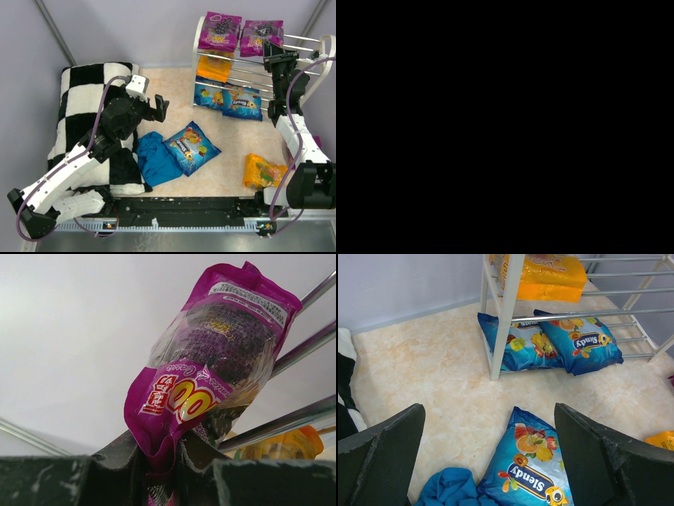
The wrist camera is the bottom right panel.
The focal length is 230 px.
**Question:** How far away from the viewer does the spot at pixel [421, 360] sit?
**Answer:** 54.5 centimetres

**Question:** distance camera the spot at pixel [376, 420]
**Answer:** 45.0 centimetres

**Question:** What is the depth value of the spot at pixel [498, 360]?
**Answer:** 47.9 centimetres

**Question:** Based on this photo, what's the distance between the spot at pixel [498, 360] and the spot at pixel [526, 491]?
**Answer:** 25.2 centimetres

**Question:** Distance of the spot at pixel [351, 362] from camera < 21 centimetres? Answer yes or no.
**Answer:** no

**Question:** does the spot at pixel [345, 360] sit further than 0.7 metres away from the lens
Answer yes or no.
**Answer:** no

